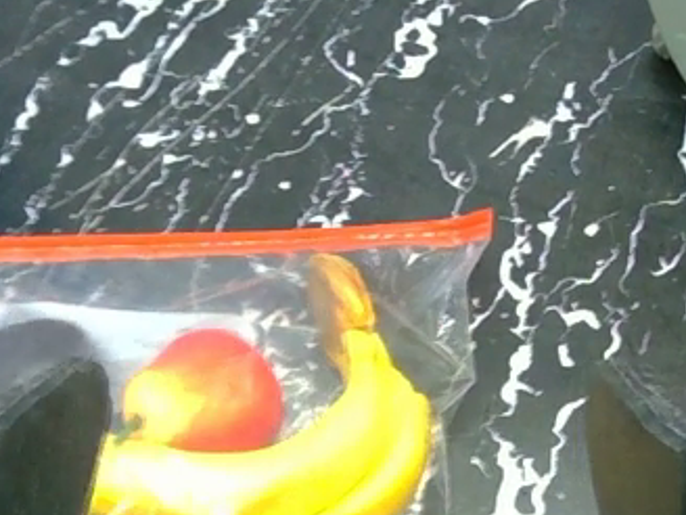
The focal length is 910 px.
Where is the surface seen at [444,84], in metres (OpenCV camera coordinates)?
(0.055, -0.093, 0.487)

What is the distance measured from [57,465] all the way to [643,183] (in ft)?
1.195

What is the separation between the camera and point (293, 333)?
42.0 centimetres

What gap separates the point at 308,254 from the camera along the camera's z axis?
1.433 feet

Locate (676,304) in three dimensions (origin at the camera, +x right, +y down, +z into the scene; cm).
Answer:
(15.2, 2.1, 40.4)

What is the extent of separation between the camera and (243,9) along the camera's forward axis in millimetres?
535

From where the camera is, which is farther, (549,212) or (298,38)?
(298,38)

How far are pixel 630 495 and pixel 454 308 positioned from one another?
0.922ft

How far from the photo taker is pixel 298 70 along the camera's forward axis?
0.506 metres

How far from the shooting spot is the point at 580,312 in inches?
16.10

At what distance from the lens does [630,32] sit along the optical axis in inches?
19.21

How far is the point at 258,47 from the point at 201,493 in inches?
11.05

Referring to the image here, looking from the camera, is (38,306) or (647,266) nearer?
(647,266)

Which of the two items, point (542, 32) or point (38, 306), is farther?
point (542, 32)

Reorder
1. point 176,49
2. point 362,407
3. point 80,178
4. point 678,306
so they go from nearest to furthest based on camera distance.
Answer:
1. point 362,407
2. point 678,306
3. point 80,178
4. point 176,49

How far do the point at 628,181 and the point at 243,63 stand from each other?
0.220 meters

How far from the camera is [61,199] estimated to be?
48.3 centimetres

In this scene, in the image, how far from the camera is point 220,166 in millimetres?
479

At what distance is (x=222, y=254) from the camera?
17.55 inches

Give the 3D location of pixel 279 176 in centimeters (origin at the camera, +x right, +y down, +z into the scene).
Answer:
(-3.2, -4.1, 47.1)

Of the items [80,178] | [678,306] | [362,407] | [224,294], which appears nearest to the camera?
[362,407]

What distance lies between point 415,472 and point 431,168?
0.172 m

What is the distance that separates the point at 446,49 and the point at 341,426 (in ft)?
0.810
